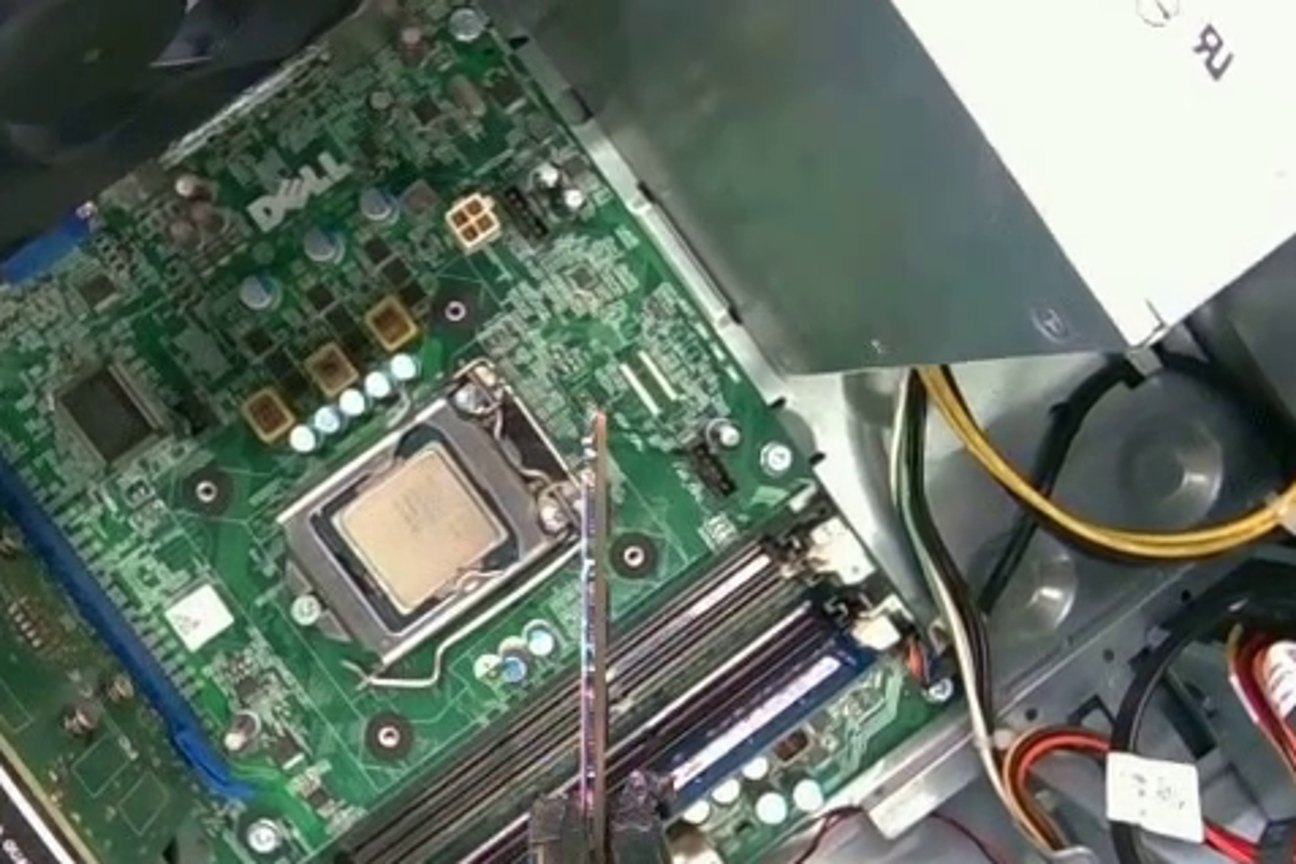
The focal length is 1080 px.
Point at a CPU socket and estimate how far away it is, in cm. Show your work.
Position in the image: (419, 542)
Opposite edges: (324, 614), (547, 441)
Span in pixels = sqrt((547 - 324)**2 + (614 - 441)**2) = 282 px
Real span ~ 6.8 cm
Depth = focal length * real span / span in pixels = 1080 * 6.8 / 282 = 26.0 cm
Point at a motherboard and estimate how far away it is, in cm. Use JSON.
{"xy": [131, 563], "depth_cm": 26.3}
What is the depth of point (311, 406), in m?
0.263
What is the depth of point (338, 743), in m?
0.265
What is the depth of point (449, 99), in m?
0.266
